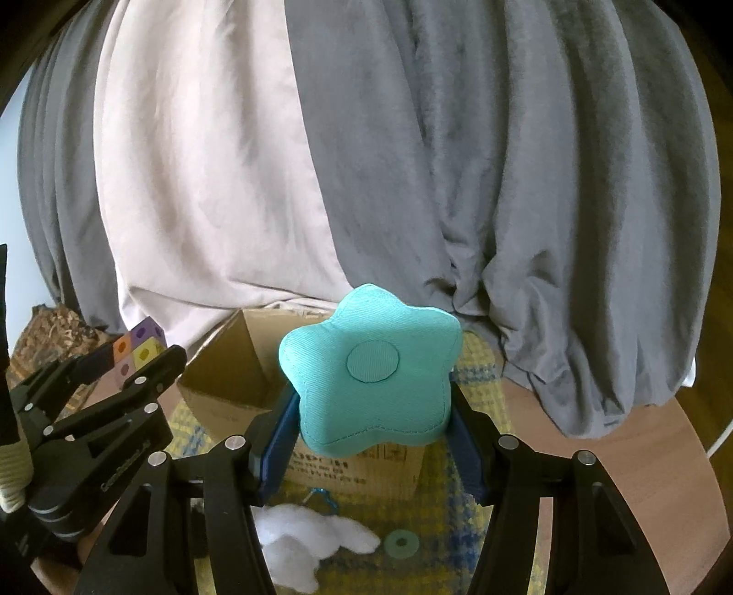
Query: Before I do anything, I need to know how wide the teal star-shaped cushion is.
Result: About 0.066 m
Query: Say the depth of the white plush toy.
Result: About 0.183 m
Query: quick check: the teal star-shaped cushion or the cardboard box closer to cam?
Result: The teal star-shaped cushion
